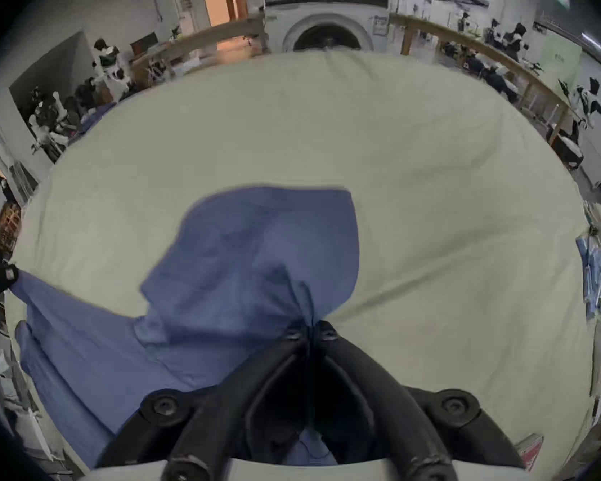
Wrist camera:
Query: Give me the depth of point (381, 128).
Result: 20.9 centimetres.
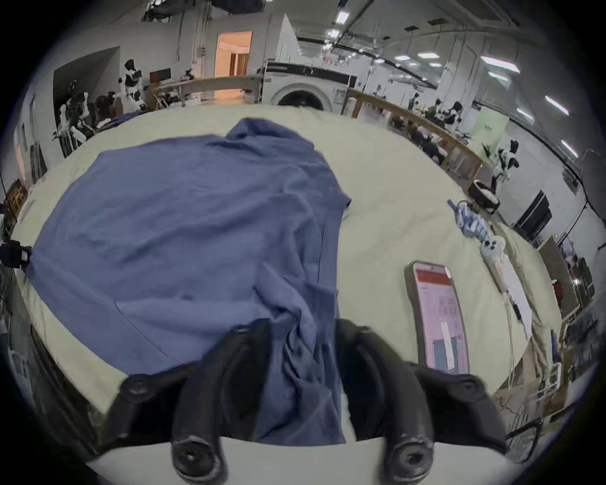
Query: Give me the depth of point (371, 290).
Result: 17.4 centimetres.
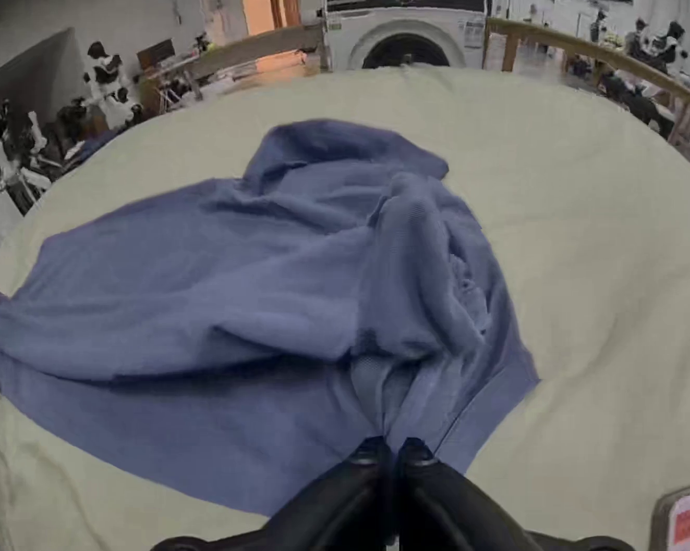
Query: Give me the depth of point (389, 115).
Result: 36.8 centimetres.
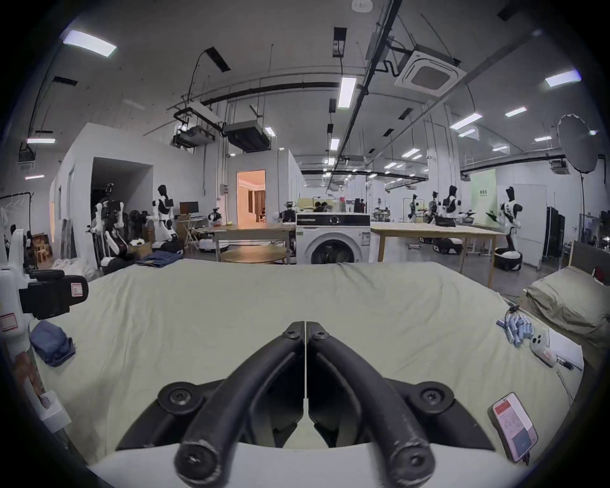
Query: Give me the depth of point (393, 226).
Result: 150.1 centimetres.
